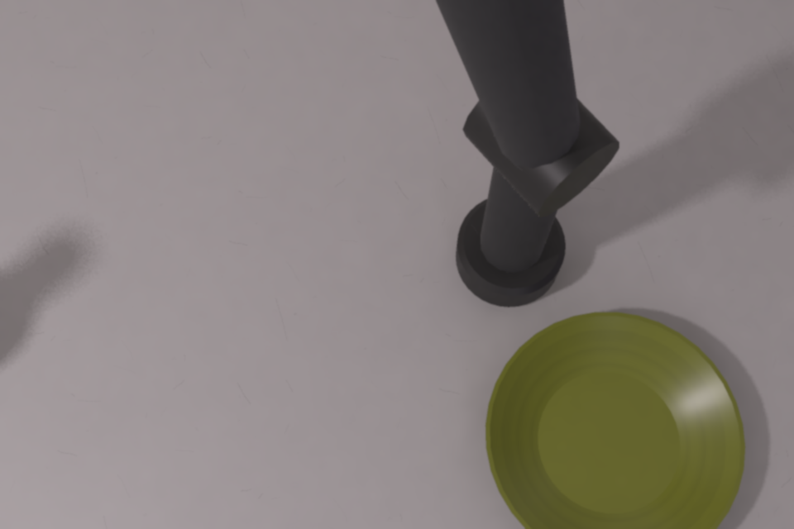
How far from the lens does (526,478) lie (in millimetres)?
665

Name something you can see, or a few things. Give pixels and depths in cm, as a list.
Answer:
- plate (614, 429): 68.2 cm

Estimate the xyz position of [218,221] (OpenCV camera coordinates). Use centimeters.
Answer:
(-12.7, -3.1, 73.7)

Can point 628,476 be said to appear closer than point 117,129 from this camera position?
Yes

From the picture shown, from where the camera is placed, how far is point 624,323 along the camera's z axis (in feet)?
2.252

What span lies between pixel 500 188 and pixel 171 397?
10.89 inches

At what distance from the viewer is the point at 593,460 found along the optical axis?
2.218ft

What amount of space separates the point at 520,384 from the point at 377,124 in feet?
0.725

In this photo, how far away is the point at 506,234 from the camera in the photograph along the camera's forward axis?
0.623m

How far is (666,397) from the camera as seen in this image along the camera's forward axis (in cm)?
68.7

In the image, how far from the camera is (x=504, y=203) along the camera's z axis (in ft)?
1.923

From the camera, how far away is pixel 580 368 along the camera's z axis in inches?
27.30

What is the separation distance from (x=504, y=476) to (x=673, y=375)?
5.26 inches

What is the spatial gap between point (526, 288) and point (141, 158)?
0.974ft

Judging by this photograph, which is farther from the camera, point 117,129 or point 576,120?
point 117,129

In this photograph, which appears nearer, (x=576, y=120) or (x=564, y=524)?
(x=576, y=120)

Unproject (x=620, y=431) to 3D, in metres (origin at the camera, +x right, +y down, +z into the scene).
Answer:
(0.148, 0.111, 0.682)

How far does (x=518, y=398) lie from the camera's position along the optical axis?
67.9 cm
